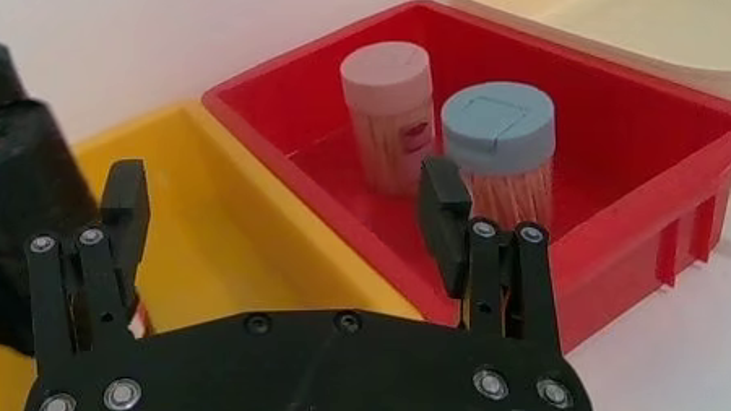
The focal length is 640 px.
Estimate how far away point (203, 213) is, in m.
0.42
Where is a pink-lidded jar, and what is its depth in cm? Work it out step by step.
Pixel: (387, 117)
Endpoints: (383, 43), (393, 194)
Apparent span = sqrt((393 - 383)^2 + (194 - 43)^2) = 151 px
Actual span ≈ 9.3 cm
Depth = focal length * actual span / apparent span = 640 * 9.3 / 151 = 39.4 cm
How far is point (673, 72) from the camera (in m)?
0.33
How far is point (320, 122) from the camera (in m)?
0.47
